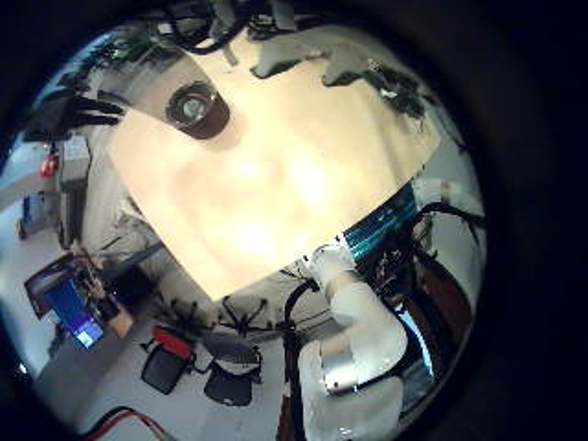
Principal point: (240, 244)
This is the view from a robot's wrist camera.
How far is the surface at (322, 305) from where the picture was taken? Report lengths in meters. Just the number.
1.276
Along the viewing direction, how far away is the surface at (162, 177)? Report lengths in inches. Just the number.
13.1
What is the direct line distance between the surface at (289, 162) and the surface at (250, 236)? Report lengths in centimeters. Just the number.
19.3
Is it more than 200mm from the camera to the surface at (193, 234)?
Yes.
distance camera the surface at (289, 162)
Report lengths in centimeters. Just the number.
26.0
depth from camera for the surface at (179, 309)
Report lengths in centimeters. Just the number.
171.8
